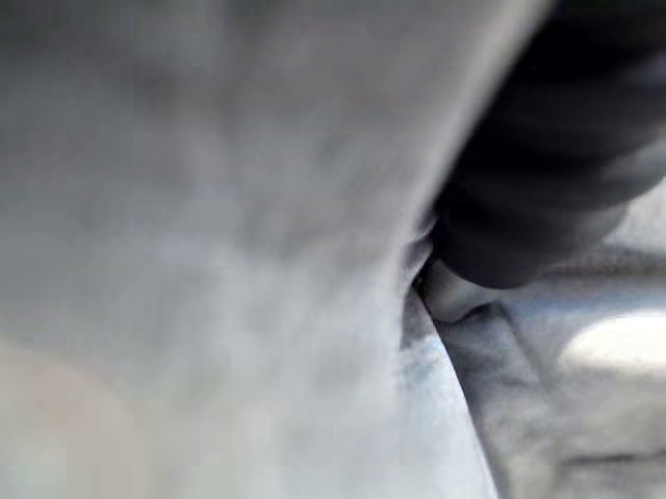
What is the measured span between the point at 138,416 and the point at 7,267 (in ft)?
0.14

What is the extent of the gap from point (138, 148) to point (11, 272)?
37mm

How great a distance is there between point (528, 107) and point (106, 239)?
0.295 ft

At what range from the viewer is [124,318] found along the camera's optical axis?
0.08 meters

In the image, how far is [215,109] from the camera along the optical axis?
73 mm

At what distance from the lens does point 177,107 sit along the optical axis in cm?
6.2

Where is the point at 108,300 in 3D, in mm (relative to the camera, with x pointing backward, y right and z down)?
(-78, -55, 8)

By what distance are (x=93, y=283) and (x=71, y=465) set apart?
0.142 ft

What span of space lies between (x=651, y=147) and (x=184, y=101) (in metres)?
0.09

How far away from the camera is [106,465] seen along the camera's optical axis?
7.8 centimetres

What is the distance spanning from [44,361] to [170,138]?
58 mm

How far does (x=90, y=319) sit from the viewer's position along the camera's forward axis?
0.249 feet

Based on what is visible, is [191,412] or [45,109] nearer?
[45,109]

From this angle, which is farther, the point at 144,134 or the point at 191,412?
the point at 191,412

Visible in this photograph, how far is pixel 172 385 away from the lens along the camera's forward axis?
0.08m

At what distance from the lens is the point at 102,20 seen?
0.07m

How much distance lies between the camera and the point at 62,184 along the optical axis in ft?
0.21

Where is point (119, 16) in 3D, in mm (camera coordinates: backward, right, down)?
(-67, -46, -53)

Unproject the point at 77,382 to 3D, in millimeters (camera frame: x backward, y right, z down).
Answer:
(-76, -61, 26)

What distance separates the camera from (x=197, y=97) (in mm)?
69
